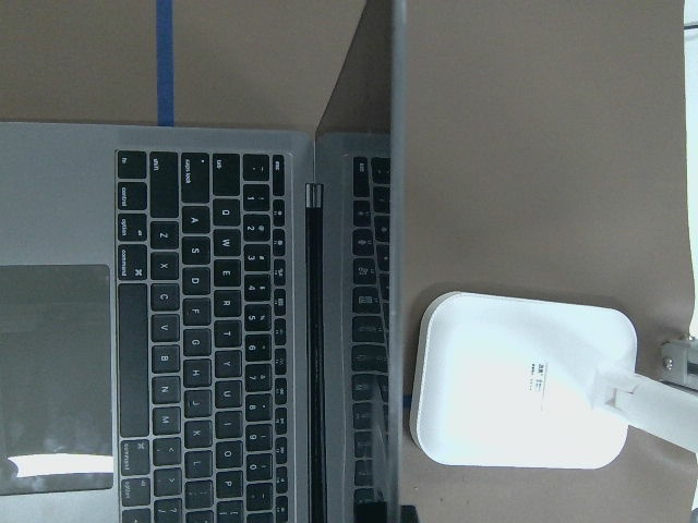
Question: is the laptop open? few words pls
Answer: Yes, it's open.

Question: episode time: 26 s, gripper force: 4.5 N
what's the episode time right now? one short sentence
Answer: The episode time is 26 s.

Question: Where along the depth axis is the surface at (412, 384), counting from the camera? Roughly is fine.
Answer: The surface at (412, 384) appears at a camera distance of 14 inches.

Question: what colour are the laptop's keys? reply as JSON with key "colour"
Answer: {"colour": "black"}

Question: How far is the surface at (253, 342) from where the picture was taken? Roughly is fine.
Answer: As far as I can tell, the surface at (253, 342) is 13 inches from the camera.

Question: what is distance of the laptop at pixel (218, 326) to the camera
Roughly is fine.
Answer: The depth of the laptop at pixel (218, 326) is 13 inches.

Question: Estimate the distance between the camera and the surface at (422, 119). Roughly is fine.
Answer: The distance between the lens and the surface at (422, 119) is 14 inches.

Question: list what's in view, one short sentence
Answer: There's an open laptop, a white rounded base with an arm attached, and blue tape on a brown surface.

